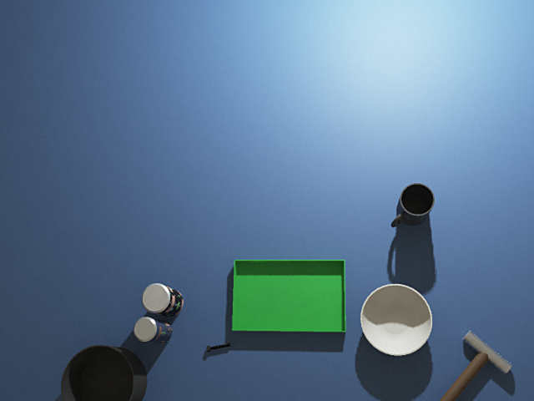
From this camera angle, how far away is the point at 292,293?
144.0 cm

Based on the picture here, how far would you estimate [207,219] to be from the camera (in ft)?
4.97

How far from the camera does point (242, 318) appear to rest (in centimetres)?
144.1

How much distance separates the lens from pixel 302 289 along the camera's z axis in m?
1.44

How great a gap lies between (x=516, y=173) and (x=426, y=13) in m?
0.47

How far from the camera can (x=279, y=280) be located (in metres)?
1.45

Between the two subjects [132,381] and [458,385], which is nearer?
[458,385]

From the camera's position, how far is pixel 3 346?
1500mm

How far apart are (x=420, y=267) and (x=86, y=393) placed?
2.738ft

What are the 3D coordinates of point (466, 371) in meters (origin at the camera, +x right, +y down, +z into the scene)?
(0.434, 0.371, 1.331)

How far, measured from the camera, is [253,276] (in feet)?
4.80

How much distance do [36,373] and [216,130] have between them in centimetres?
73.6

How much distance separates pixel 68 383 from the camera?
139.0cm

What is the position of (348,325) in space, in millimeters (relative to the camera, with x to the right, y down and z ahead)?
(187, 287, 1409)

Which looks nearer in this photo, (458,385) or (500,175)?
(458,385)

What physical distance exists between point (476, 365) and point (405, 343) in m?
0.16

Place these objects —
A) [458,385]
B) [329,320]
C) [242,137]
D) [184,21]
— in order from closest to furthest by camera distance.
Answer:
[458,385] → [329,320] → [242,137] → [184,21]
